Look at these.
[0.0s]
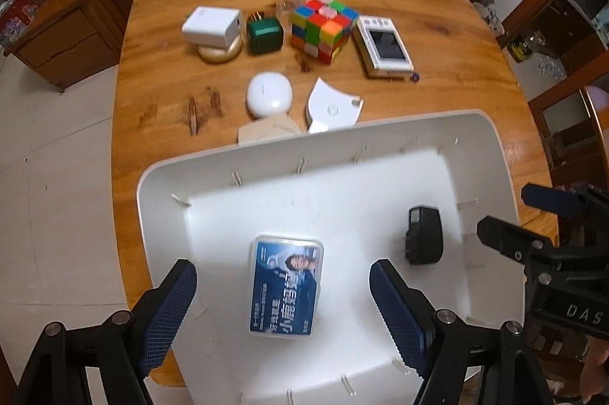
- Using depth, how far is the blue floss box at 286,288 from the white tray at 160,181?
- 0.128 metres.
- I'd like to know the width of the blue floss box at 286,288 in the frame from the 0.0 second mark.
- 0.054 metres.
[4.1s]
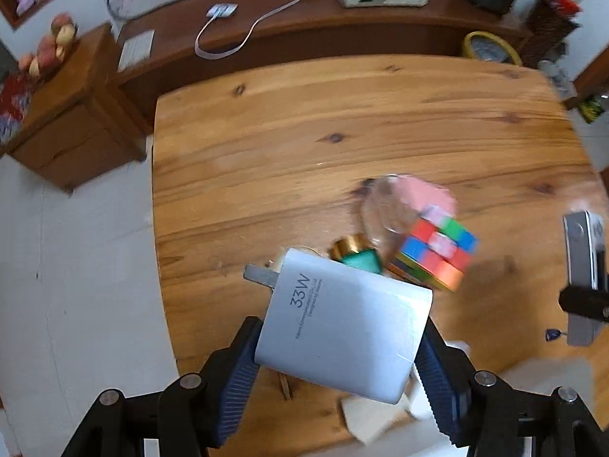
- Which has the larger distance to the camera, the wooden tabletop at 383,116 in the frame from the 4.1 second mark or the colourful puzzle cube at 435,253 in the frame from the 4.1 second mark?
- The wooden tabletop.
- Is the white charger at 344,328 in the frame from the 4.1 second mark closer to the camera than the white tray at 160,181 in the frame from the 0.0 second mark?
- Yes.
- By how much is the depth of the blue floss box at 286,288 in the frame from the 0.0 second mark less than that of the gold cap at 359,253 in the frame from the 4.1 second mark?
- 0.042 metres.
